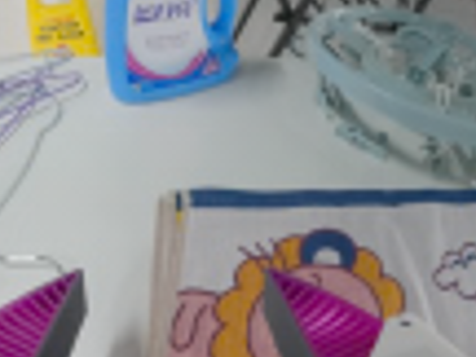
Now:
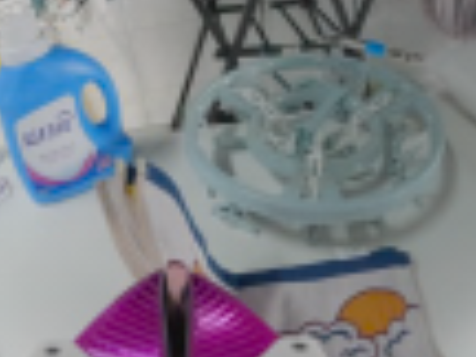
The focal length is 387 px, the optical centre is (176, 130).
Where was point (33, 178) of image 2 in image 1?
[130, 66]
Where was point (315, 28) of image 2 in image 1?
hidden
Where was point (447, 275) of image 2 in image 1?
out of view
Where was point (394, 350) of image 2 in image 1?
out of view
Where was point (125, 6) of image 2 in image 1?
out of view
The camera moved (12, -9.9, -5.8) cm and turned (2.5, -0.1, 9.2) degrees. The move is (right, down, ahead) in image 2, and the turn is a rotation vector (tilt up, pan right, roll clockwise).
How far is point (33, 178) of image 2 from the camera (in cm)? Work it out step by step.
Match in image 1: (130, 66)
Lens distortion: too large to triangulate
Depth by eye ≈ 45.2 cm
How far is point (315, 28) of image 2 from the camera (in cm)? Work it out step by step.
Match in image 1: hidden, so can't triangulate
Depth by eye ≈ 151.6 cm
